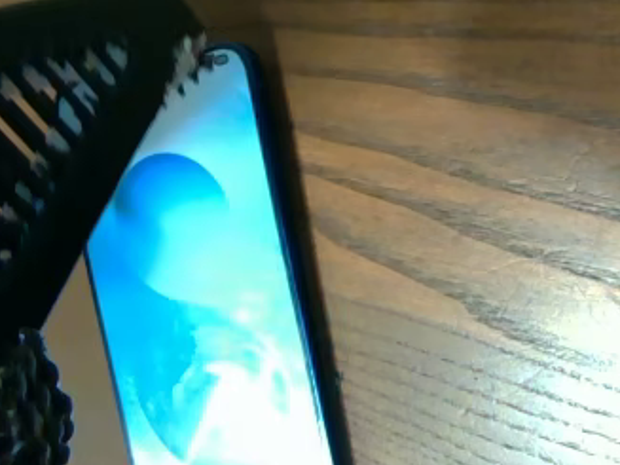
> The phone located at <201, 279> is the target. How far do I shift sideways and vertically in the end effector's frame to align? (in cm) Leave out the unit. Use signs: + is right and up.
[-4.6, -4.7]
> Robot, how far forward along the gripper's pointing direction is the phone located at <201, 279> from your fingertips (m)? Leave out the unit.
0.089
